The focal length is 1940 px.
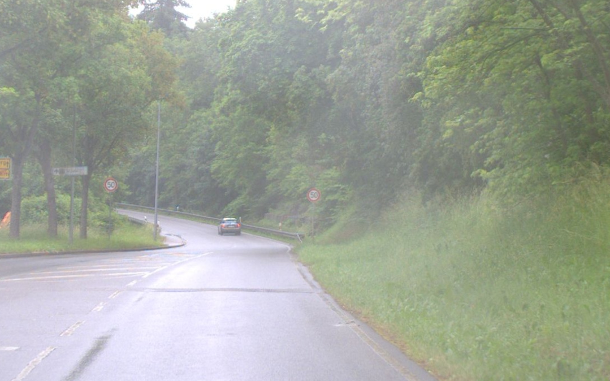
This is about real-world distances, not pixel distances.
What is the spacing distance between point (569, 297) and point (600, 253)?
4.17 meters

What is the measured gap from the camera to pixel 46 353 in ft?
60.0

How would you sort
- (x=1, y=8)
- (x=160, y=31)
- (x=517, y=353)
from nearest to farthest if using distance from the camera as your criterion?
(x=517, y=353) → (x=1, y=8) → (x=160, y=31)

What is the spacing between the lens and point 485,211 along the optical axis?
1765 inches

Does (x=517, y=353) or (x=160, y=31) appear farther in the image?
(x=160, y=31)

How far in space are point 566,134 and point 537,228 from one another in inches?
109

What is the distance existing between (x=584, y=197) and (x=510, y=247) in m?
3.56

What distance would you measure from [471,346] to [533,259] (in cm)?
1217

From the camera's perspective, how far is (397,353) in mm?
18995

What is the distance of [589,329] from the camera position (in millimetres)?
21160

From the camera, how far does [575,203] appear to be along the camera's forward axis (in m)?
32.7

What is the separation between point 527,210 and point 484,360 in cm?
2088

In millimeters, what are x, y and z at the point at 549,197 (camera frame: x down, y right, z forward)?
(126, 4385, 34977)

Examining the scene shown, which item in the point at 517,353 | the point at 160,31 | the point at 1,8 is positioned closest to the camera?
the point at 517,353

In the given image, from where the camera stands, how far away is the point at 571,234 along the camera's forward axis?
104ft

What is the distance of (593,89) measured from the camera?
35.1m

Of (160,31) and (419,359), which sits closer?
(419,359)

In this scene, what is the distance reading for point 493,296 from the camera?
26.9 meters

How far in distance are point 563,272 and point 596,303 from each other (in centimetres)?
445

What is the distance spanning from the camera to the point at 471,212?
48.6 metres

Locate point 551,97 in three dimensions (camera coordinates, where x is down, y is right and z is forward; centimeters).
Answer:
(-182, 486, 3853)

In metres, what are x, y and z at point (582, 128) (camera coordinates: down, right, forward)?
(-1.14, 5.06, 35.80)
